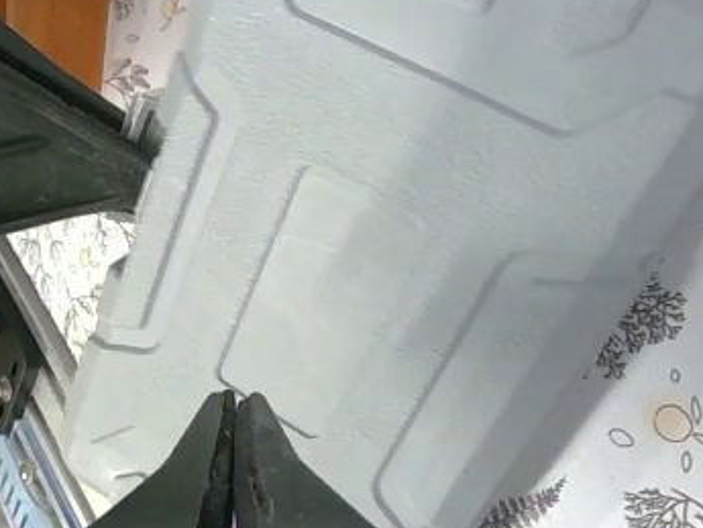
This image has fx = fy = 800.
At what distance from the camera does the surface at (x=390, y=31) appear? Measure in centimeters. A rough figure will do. 18 cm
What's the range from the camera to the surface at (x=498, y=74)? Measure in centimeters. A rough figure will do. 18 cm
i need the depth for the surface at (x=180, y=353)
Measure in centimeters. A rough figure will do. 22 cm
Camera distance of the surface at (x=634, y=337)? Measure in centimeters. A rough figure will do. 21 cm
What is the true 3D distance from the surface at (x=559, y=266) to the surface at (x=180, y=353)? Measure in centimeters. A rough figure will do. 10 cm
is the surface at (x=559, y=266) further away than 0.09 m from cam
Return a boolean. True
